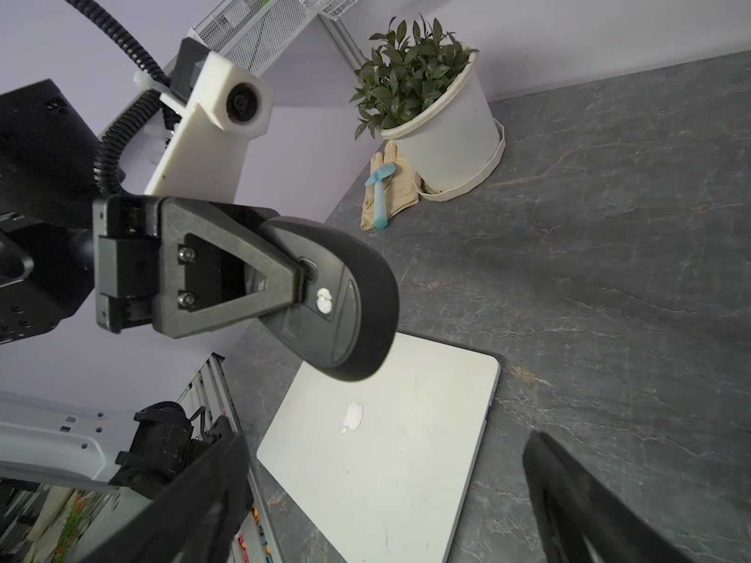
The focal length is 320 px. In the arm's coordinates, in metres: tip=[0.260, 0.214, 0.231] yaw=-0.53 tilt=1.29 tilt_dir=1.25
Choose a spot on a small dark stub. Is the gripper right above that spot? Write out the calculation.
Small dark stub: at (307, 266)
Going straight down, the gripper lands at: (565, 538)
Offset right in the image ≈ -0.022 m
Offset up in the image ≈ 0.065 m
Image right, in the arm's axes = (cos(yaw), sin(yaw)) = (cos(-0.53), sin(-0.53)) = (0.863, -0.506)
Image up, in the arm's axes = (-sin(yaw), cos(yaw)) = (0.506, 0.863)
Move = offset right * image right + offset up * image up = -0.022 * (0.863, -0.506) + 0.065 * (0.506, 0.863) = (0.014, 0.067) m
New position = tip + move = (0.260, 0.214) + (0.014, 0.067) = (0.274, 0.281) m
Length of the move = sqrt(0.014^2 + 0.067^2) = 0.068 m
Lined up (within 0.02 m)? 0.068 >= 0.02, so no
